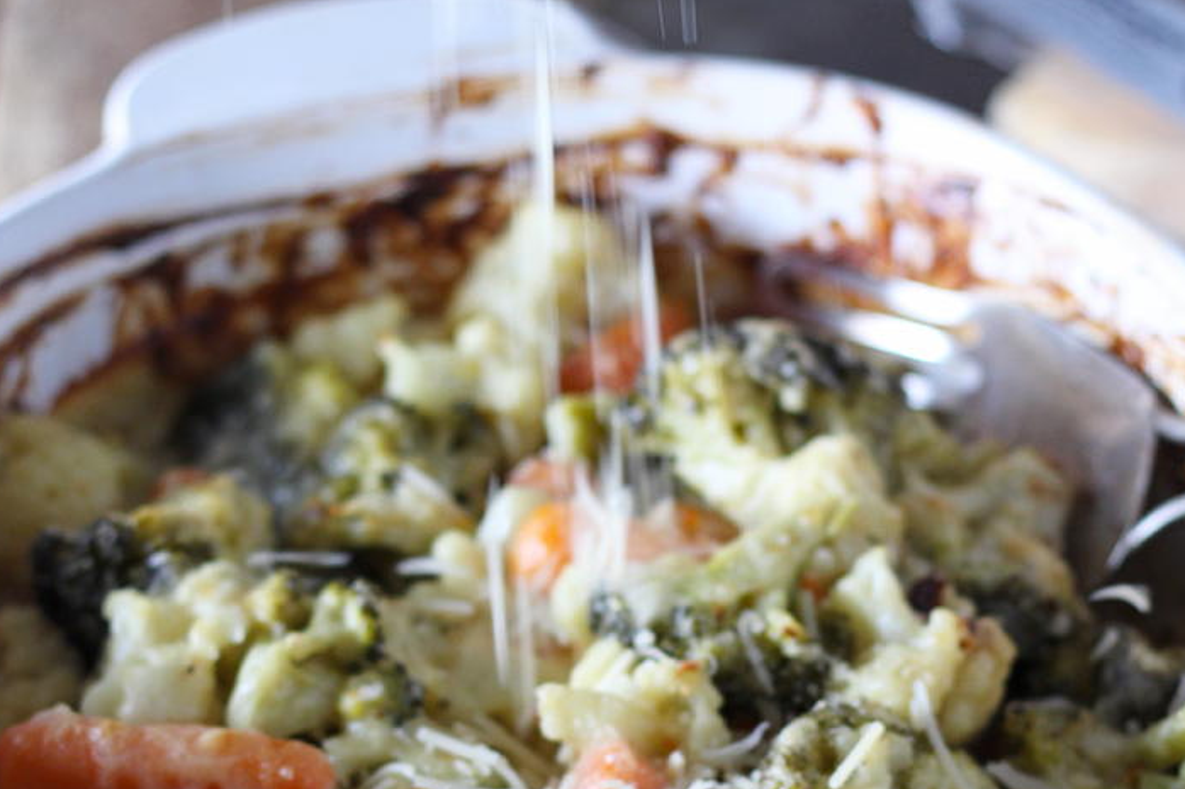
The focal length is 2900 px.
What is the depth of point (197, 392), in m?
0.527
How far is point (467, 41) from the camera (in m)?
0.538
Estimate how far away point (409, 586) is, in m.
0.482
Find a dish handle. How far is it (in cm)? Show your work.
Location: (340, 55)
Opposite edges: (107, 99), (583, 14)
Size in pixels = √((583 - 107)² + (99 - 14)²) = 484 px
Physical size ≈ 8.9 cm
Distance from the camera = focal length · physical size / size in pixels = 2900 · 8.9 / 484 = 53.3 cm
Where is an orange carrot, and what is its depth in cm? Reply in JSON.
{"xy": [158, 769], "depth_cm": 42.2}
